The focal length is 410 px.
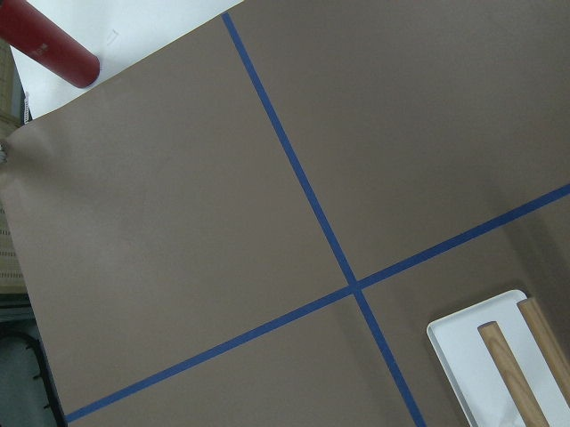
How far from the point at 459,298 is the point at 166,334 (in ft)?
1.122

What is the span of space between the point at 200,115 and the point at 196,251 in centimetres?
17.8

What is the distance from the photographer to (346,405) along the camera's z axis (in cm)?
45.0

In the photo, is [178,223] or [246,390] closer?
[246,390]

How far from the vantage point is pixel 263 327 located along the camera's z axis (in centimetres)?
48.2

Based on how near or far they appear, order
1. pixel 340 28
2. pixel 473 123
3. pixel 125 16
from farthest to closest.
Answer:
1. pixel 125 16
2. pixel 340 28
3. pixel 473 123

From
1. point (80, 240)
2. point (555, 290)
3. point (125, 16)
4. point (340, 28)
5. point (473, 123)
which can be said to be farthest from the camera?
point (125, 16)

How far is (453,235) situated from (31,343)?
48.09 inches

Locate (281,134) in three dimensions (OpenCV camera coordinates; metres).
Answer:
(-0.004, -0.101, 0.513)

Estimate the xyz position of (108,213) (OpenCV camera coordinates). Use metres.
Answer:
(-0.235, -0.004, 0.549)

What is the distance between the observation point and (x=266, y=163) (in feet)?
1.677

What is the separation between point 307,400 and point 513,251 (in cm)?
27.4

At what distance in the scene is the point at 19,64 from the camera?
73.0cm

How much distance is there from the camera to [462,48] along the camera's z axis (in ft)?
1.577

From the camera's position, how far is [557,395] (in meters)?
0.406

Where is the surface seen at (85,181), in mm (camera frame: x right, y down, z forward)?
(-273, -46, 564)

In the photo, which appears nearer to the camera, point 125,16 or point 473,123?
point 473,123

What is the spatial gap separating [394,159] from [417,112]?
62mm

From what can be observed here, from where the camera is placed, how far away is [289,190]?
1.639ft

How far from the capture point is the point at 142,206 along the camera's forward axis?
54.0 centimetres

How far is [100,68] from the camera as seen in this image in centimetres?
70.7

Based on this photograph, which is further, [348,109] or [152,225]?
[152,225]

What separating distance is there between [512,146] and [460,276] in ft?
0.504
